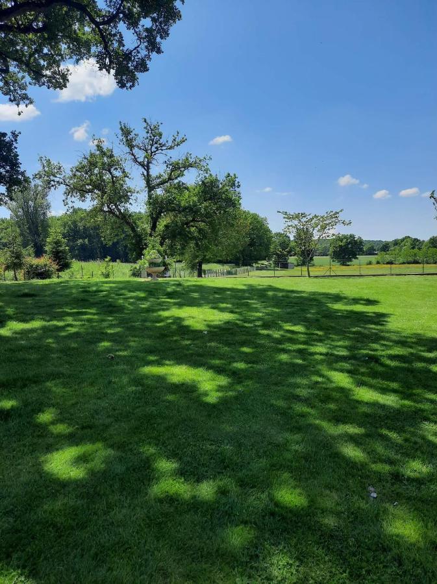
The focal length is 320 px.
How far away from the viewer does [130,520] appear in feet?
6.70

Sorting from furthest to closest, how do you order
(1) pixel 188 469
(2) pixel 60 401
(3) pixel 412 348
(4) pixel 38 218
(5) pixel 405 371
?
(4) pixel 38 218, (3) pixel 412 348, (5) pixel 405 371, (2) pixel 60 401, (1) pixel 188 469

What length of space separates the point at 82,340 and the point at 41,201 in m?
55.7

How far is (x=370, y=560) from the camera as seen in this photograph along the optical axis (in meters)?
1.86

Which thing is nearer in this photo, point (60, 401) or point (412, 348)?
point (60, 401)

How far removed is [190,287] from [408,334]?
8.07 metres

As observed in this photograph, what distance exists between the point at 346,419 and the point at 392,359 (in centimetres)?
241

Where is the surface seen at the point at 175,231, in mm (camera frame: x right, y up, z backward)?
(-3734, 5233, -27969)

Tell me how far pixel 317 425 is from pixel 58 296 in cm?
885

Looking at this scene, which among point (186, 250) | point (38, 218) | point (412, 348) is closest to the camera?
point (412, 348)

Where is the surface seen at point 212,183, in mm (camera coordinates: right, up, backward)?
(-517, 9624, -28406)

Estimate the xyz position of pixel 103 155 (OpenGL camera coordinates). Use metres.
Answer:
(-9.49, 11.29, -26.52)

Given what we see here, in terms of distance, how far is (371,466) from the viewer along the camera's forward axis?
8.77 feet

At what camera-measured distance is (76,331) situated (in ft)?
20.3

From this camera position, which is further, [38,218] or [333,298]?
[38,218]

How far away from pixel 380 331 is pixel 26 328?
23.7 feet

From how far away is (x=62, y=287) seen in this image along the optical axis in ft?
38.4

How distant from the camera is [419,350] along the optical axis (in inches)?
225

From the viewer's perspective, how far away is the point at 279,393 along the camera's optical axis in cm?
390

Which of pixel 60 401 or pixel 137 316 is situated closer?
pixel 60 401

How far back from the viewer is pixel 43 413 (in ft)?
10.8

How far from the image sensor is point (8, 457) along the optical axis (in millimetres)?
2621

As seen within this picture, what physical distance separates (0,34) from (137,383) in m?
13.9
